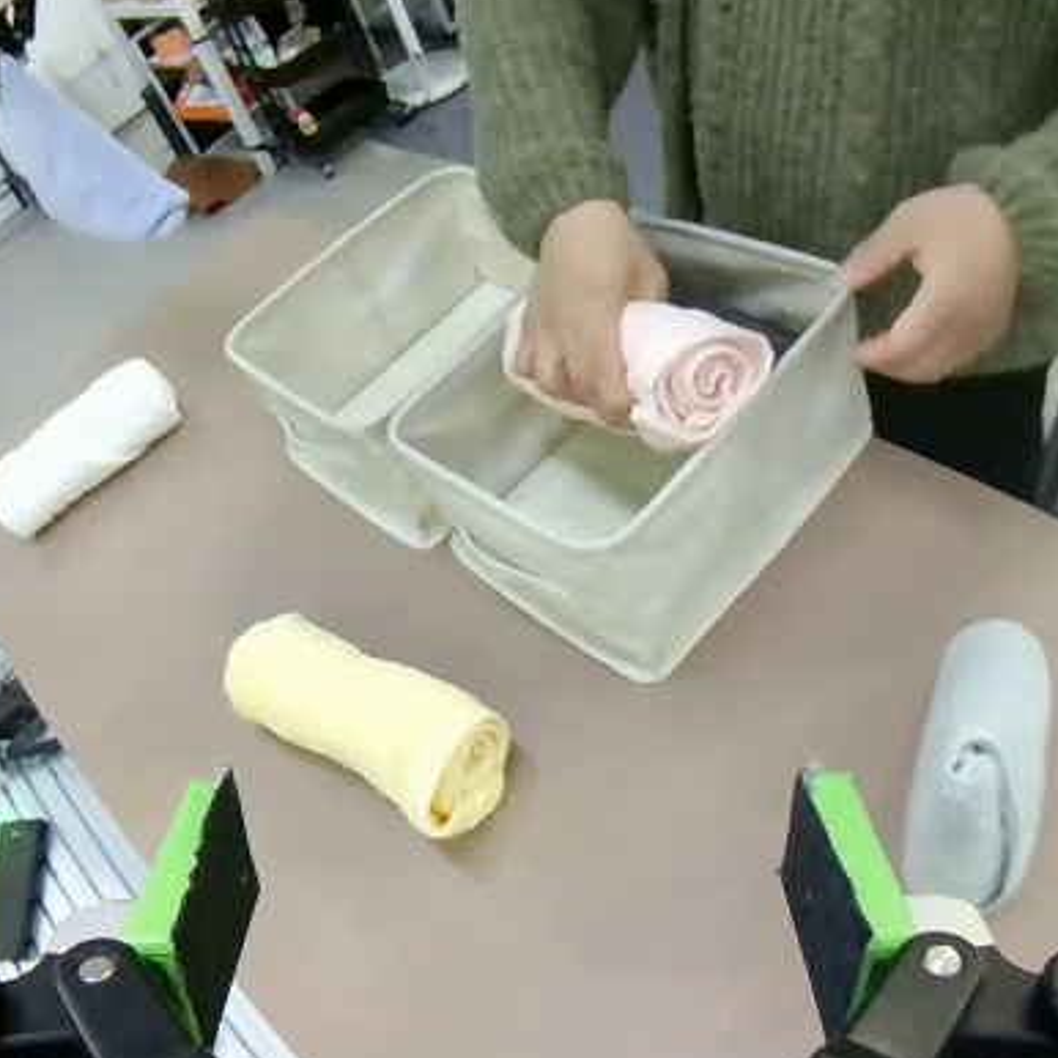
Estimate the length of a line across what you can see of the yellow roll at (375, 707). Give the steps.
Physical span ~ 7.5 cm
Endpoints: (340, 763), (402, 666)
Span in pixels = sqrt((402 - 340)**2 + (763 - 666)**2) = 115 px
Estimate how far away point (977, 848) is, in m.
0.465
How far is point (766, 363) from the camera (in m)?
0.583
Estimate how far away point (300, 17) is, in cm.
306.6
